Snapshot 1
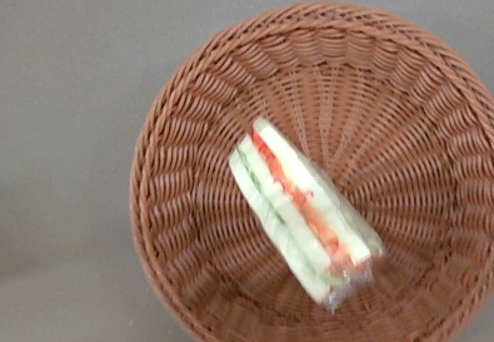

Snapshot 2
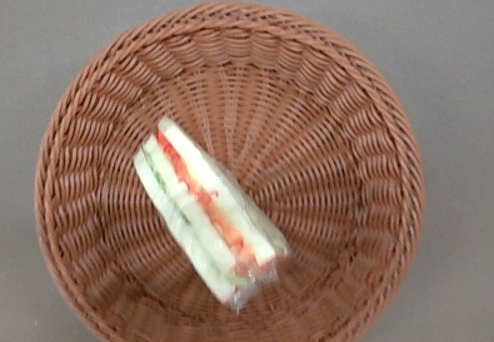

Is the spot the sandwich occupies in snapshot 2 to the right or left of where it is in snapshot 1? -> left
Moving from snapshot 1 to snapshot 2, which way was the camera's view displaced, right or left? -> right
